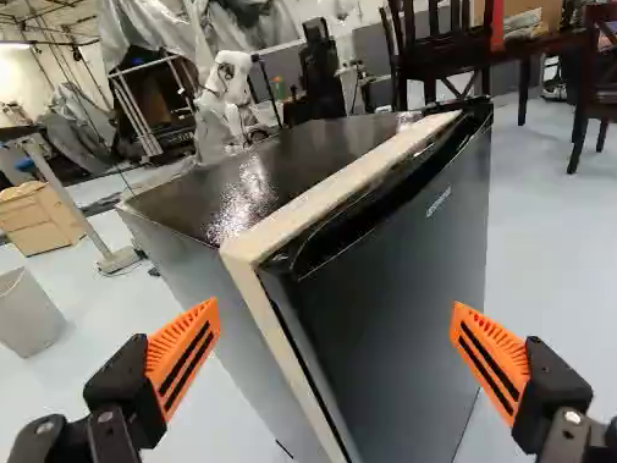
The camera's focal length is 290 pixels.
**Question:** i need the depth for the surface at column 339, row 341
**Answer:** Roughly 26.0cm

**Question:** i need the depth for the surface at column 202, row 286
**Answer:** Roughly 35.8cm

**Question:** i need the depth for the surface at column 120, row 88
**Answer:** Roughly 471.1cm

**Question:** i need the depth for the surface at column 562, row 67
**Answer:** Roughly 278.9cm

